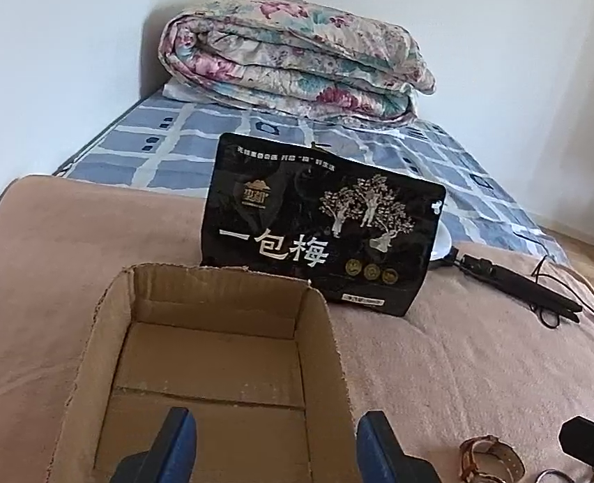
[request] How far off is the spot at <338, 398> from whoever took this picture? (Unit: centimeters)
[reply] About 27.7 centimeters from the camera.
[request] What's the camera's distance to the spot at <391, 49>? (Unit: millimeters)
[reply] The camera is 1048 millimeters from the spot at <391, 49>.
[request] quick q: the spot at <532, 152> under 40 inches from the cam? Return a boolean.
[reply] false
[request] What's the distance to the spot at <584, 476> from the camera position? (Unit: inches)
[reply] About 12.2 inches.
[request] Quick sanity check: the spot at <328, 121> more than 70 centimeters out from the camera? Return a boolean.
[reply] true
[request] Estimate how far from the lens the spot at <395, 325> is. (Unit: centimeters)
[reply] Looks like 45.2 centimeters.
